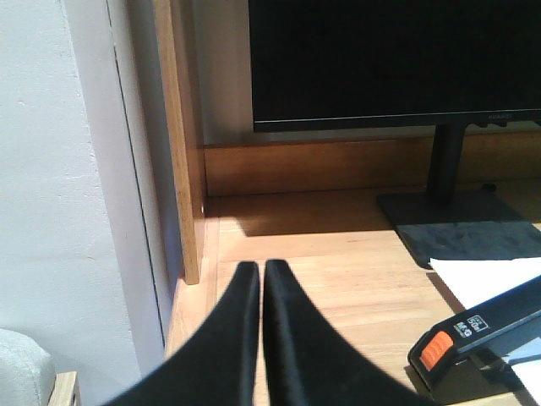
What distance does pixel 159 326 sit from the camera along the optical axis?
0.592 metres

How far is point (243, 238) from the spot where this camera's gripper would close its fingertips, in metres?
0.438

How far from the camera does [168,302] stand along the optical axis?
609 millimetres

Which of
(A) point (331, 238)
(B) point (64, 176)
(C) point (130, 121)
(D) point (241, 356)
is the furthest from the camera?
(A) point (331, 238)

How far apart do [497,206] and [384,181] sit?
6.35 inches

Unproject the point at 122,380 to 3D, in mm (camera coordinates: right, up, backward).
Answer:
(-166, -236, -512)

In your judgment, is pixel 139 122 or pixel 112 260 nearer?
pixel 112 260

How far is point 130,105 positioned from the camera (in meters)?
0.493

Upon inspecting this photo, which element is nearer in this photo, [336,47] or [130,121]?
[336,47]

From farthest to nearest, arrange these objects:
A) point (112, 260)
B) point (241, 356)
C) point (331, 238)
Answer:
point (331, 238) > point (112, 260) > point (241, 356)

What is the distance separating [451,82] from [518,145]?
30.2 cm

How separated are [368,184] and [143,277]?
372 mm

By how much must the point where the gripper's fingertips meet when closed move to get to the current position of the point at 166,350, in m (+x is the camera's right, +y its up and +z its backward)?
(-0.087, -0.124, -0.272)

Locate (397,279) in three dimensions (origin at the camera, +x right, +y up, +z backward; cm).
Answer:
(15.5, -10.4, -46.7)

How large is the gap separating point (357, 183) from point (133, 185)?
352 mm

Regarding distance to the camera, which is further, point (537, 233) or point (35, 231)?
point (537, 233)

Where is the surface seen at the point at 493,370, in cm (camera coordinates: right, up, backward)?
(17.9, -14.1, -31.9)

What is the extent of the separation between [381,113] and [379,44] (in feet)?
0.235

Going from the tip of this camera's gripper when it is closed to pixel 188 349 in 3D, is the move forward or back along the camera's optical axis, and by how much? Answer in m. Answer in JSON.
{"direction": "back", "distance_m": 0.047}

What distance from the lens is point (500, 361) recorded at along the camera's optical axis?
315mm

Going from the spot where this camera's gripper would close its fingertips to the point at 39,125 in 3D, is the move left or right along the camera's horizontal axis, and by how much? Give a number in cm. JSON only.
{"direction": "left", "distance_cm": 19.7}

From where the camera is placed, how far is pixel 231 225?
0.587 metres

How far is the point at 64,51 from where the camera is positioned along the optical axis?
35.4 cm

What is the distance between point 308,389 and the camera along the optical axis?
2.39 inches

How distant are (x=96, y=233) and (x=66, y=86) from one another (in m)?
0.149

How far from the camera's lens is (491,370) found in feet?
1.047

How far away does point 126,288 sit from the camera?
0.470 metres
